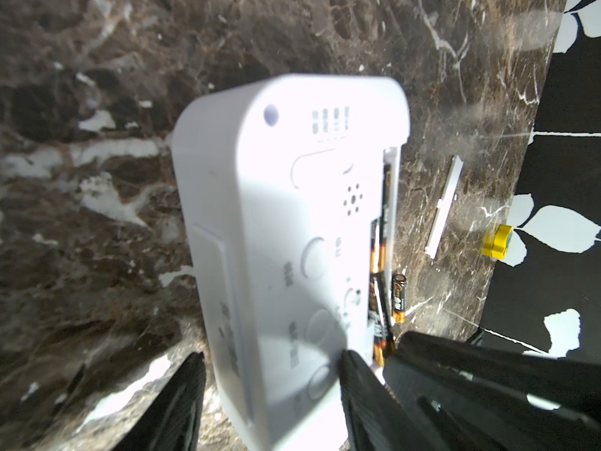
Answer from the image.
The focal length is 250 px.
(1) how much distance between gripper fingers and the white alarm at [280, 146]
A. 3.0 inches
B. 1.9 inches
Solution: A
